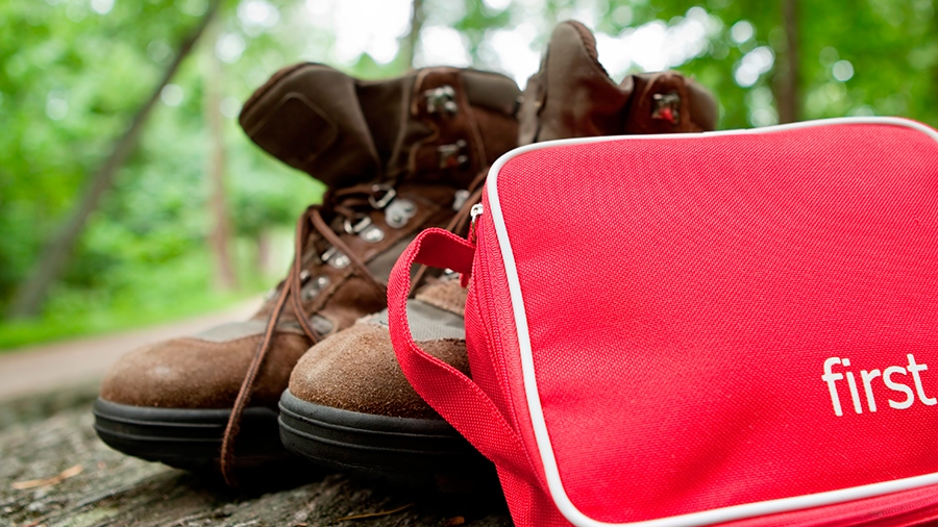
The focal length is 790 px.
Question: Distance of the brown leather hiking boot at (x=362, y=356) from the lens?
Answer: About 14.2 inches.

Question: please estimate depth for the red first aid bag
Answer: About 11.2 inches.

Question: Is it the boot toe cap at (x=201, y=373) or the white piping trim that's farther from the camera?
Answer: The boot toe cap.

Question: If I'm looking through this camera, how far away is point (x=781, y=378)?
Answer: About 11.1 inches.

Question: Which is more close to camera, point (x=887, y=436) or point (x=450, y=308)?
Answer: Point (x=887, y=436).

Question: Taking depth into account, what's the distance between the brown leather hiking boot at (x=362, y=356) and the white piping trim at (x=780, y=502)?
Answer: About 7.5 inches.

